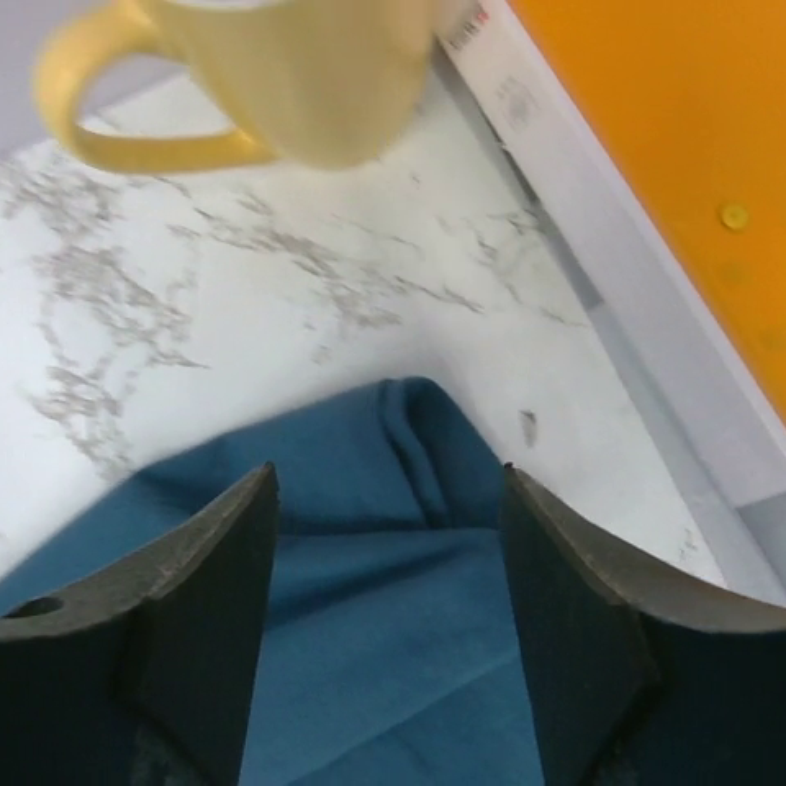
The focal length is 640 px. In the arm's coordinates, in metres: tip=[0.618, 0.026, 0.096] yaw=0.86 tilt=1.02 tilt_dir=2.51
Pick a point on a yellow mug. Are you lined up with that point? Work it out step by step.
Yellow mug: pixel (318, 81)
Where the gripper would land if lowered vertically: (413, 487)
Gap right in the picture ≈ -0.018 m
Gap up in the picture ≈ 0.103 m
Picture right, in the arm's axes = (cos(yaw), sin(yaw)) = (cos(0.86), sin(0.86)) = (0.652, 0.758)
Picture up, in the arm's axes = (-sin(yaw), cos(yaw)) = (-0.758, 0.652)
Move = gap right * picture right + gap up * picture up = -0.018 * (0.652, 0.758) + 0.103 * (-0.758, 0.652) = (-0.090, 0.054) m
Target = tip + move = (0.618, 0.026) + (-0.090, 0.054) = (0.528, 0.080) m
Length of the move = sqrt((-0.090)^2 + 0.054^2) = 0.105 m
Lined up (within 0.02 m)? 0.105 >= 0.02, so no
